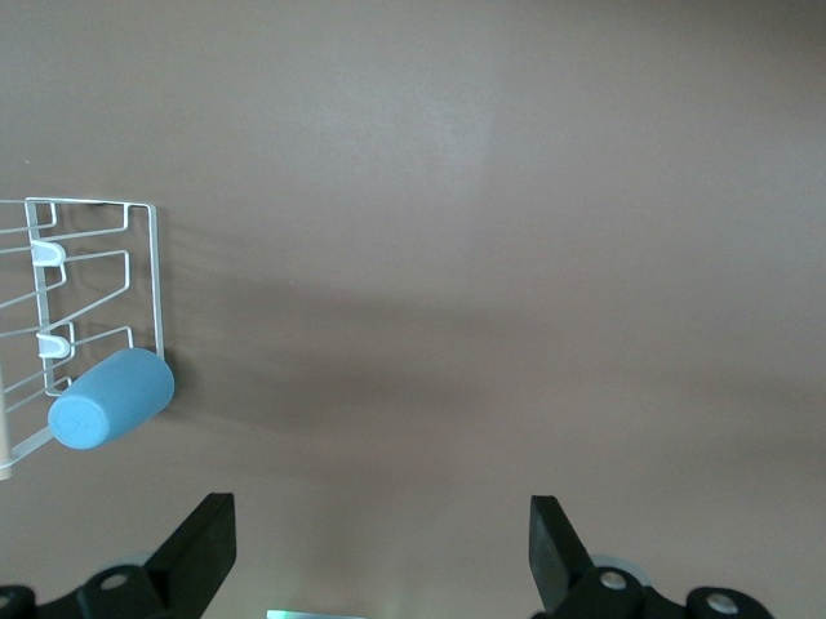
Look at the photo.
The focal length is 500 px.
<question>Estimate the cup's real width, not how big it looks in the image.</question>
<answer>7.0 cm</answer>
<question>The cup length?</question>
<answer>12.8 cm</answer>
